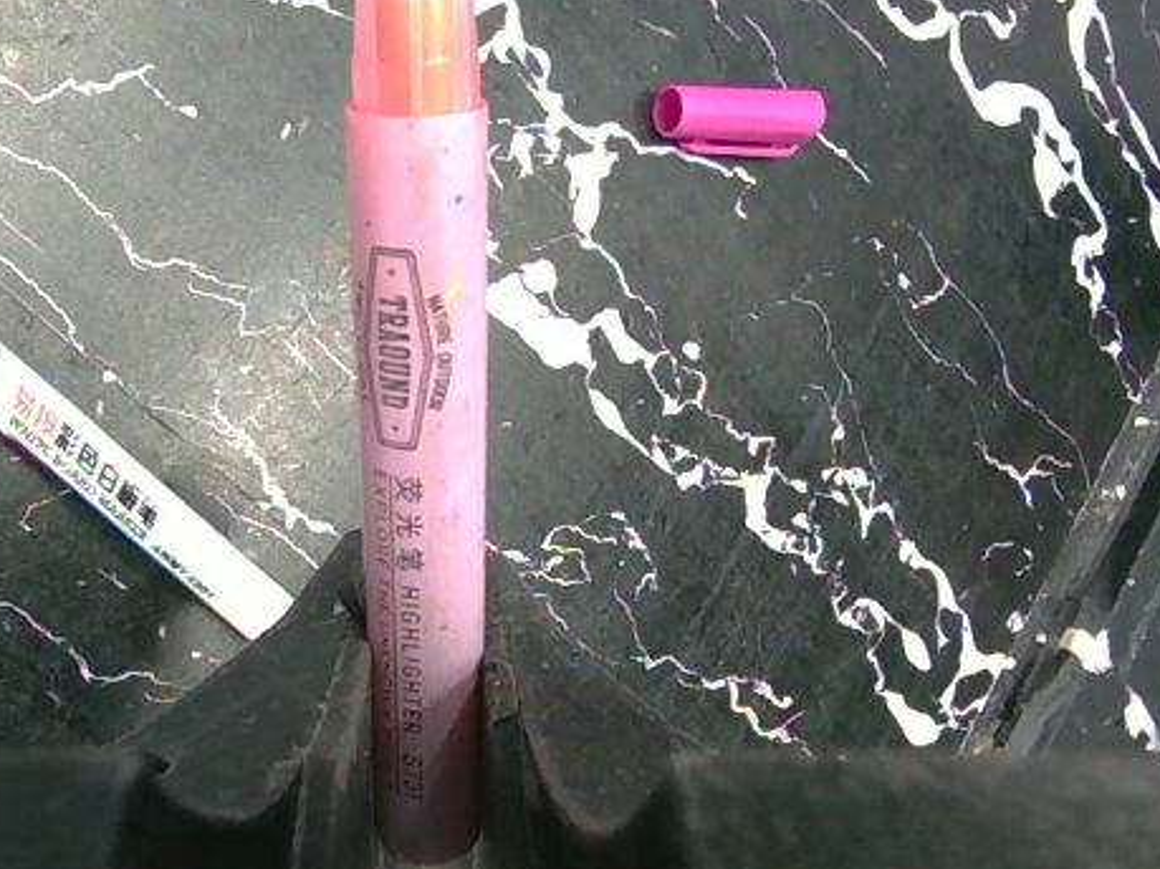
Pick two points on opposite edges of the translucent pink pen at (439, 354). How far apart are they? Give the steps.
Physical span ~ 1.0 cm
Endpoints: (360, 354), (486, 354)
Span in pixels = 486 - 360 = 126 px
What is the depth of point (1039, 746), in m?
0.315
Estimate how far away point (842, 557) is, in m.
0.271
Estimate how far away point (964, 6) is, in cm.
28.5
